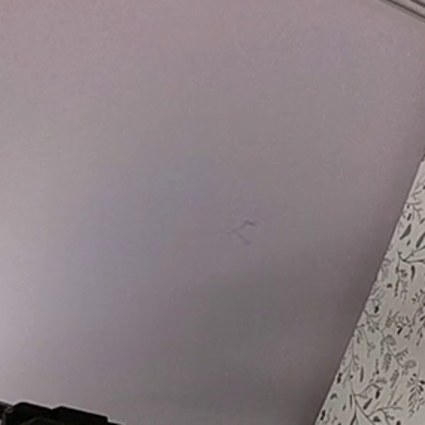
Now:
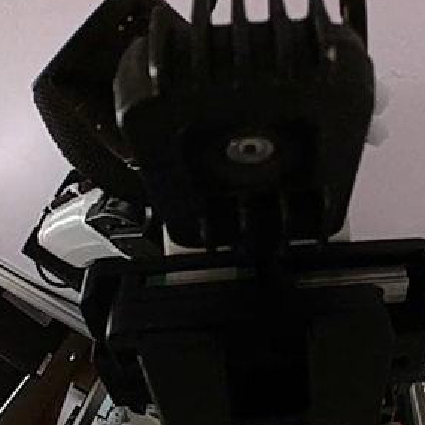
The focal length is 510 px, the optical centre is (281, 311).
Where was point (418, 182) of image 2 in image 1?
[289, 314]
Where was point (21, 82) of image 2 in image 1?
out of view
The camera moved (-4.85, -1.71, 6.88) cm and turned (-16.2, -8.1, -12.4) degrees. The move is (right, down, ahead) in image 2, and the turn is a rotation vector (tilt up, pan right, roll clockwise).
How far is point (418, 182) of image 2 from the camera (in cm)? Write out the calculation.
Same point in image 1: (289, 314)
Lens distortion: too large to triangulate
Depth by eye ≈ 68.2 cm
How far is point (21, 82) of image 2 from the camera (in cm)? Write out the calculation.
Same point in image 1: out of view, so can't triangulate
Depth by eye ≈ 65.8 cm
